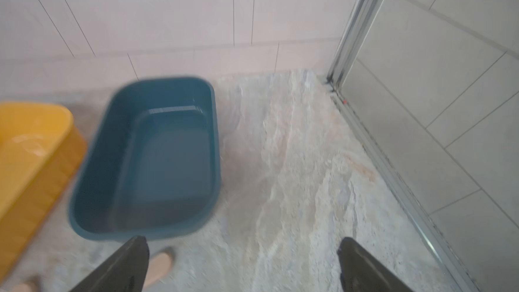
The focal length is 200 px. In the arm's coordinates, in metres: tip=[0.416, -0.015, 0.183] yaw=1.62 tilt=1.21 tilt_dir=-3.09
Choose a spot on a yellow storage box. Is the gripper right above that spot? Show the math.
Yellow storage box: pixel (27, 145)
Spot straight below the gripper: (242, 290)
Gap right in the image ≈ -0.357 m
Gap up in the image ≈ 0.176 m
Image right, in the arm's axes = (cos(yaw), sin(yaw)) = (cos(1.62), sin(1.62)) = (-0.049, 0.999)
Image up, in the arm's axes = (-sin(yaw), cos(yaw)) = (-0.999, -0.049)
Move = gap right * image right + gap up * image up = -0.357 * (-0.049, 0.999) + 0.176 * (-0.999, -0.049) = (-0.158, -0.365) m
Target = tip + move = (0.416, -0.015) + (-0.158, -0.365) = (0.258, -0.380) m
Length of the move = sqrt((-0.158)^2 + (-0.365)^2) = 0.398 m
Lined up (within 0.02 m)? 0.398 >= 0.02, so no
